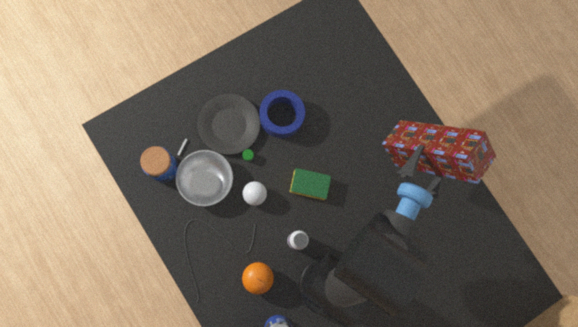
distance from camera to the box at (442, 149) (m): 0.97
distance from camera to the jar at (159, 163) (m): 1.10
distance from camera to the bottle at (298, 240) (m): 1.09
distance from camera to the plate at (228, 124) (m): 1.23
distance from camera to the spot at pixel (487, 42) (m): 2.05
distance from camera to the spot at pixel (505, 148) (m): 1.97
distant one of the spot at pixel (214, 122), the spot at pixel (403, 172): spot at pixel (214, 122)
